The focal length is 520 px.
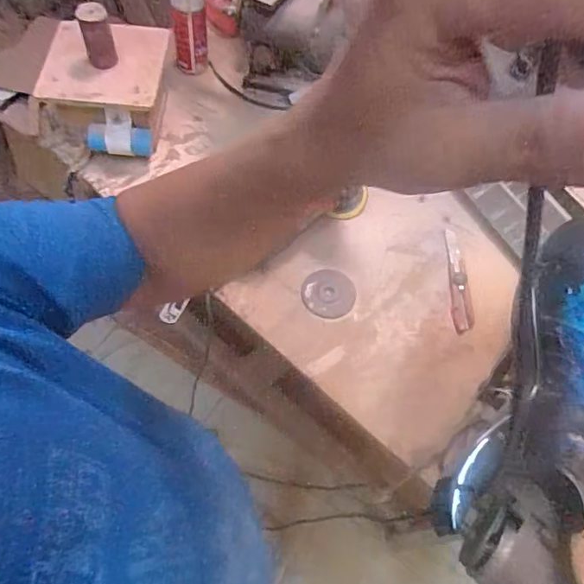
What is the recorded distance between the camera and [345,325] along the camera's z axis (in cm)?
82.8

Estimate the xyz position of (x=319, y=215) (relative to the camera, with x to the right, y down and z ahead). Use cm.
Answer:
(4.6, -13.0, 89.5)

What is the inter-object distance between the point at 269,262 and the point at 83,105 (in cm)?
40.6

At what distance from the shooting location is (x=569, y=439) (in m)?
0.433

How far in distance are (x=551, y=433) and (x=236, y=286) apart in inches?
20.86

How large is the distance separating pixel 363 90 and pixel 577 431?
0.387m

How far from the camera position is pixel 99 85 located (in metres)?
0.879

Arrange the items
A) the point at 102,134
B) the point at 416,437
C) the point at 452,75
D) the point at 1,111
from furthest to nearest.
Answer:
the point at 1,111
the point at 102,134
the point at 416,437
the point at 452,75

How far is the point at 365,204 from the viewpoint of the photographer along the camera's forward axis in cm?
92.9

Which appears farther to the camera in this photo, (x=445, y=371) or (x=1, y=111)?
(x=1, y=111)

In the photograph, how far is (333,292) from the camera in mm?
855

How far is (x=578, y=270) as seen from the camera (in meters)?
0.515

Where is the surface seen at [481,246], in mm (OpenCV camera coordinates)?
(328, -78, 906)

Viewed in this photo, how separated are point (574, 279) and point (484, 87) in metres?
0.427

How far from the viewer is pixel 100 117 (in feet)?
2.923

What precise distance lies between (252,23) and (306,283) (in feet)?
1.361

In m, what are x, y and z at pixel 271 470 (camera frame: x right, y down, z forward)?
(-0.052, 0.455, 1.304)

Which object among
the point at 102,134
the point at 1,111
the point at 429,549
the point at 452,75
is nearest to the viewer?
the point at 452,75

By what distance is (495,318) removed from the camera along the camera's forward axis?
2.753ft

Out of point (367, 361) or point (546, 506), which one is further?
point (367, 361)

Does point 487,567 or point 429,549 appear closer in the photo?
point 487,567

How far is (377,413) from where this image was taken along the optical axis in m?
0.763

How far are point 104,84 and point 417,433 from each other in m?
0.756
